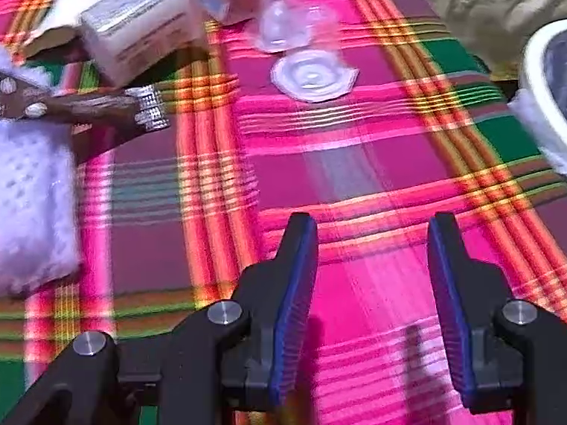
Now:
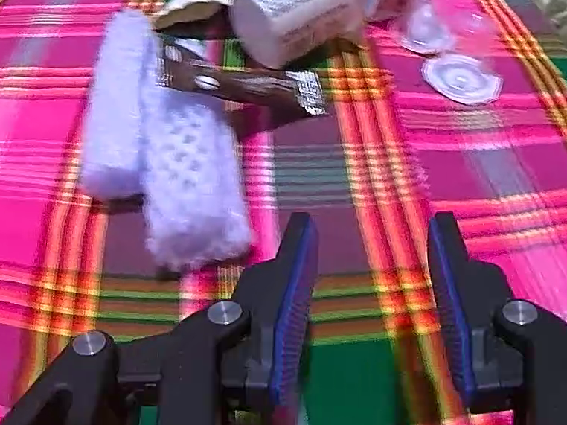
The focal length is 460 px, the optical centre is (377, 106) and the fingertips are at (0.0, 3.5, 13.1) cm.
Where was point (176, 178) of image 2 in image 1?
[7, 206]
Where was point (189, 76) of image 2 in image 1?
[23, 105]
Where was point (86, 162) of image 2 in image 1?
out of view
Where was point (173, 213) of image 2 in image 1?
[5, 238]
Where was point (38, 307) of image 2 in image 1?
out of view
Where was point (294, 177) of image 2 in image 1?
[128, 194]
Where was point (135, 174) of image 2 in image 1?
out of view
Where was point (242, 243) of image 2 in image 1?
[69, 263]
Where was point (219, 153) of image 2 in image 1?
[52, 178]
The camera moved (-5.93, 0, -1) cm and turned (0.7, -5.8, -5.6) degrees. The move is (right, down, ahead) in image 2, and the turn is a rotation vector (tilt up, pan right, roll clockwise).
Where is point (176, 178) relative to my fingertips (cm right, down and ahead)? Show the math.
In image 1: (7, 206)
Lens distortion: too large to triangulate
Depth by eye: about 15.6 cm
Right of the camera: about -7.4 cm
Down from the camera: about 2.7 cm
Offset = (right, down, depth) - fingertips = (-7.4, 2.7, 15.6) - (0.0, 3.5, 13.1) = (-7.4, -0.8, 2.5) cm
Between the fingers? no
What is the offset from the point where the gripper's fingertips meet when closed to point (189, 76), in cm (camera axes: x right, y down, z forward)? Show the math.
In image 1: (23, 105)
Lens distortion: too large to triangulate
Depth by eye: about 18.1 cm
Right of the camera: about -7.9 cm
Down from the camera: about -1.3 cm
Offset = (right, down, depth) - fingertips = (-7.9, -1.3, 18.1) - (0.0, 3.5, 13.1) = (-7.9, -4.8, 5.0) cm
Between the fingers? no
